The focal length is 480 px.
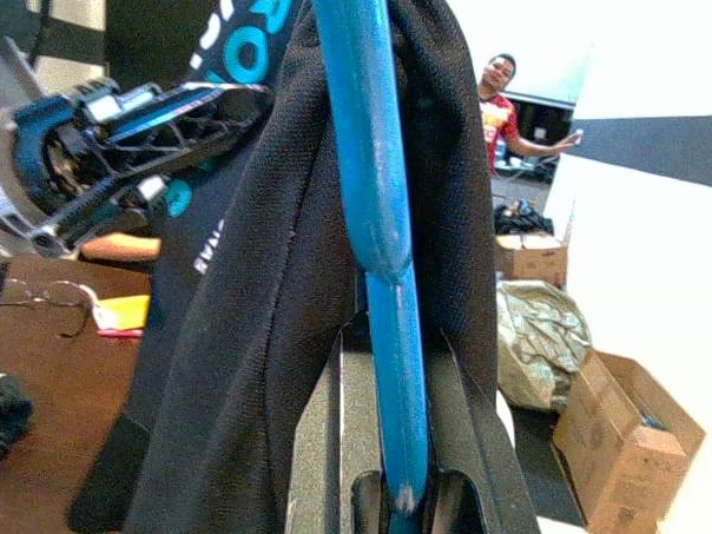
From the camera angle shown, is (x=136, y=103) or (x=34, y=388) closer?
(x=136, y=103)

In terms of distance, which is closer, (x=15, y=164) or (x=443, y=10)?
(x=443, y=10)

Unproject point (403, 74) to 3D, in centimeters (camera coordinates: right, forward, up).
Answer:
(1.0, 9.5, 3.9)

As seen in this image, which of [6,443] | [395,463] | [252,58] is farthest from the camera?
[6,443]

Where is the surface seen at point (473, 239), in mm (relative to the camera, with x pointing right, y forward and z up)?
(24, 96, 6)

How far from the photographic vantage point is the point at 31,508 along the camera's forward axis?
401mm

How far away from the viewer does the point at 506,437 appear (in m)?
0.07

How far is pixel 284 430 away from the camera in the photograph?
100 millimetres

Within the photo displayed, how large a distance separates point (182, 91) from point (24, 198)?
0.08 m

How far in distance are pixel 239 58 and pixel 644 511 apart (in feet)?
4.86

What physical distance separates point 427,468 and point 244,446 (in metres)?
0.05

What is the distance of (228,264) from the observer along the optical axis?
0.11 metres

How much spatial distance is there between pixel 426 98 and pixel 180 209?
0.14 metres

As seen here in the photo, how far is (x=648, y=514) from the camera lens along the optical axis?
1232 mm

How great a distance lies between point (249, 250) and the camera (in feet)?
0.34

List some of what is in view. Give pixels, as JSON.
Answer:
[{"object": "blue hanger", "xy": [367, 158]}]

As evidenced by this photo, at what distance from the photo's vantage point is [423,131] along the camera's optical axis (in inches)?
3.83

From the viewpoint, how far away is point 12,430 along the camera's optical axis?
1.556 feet
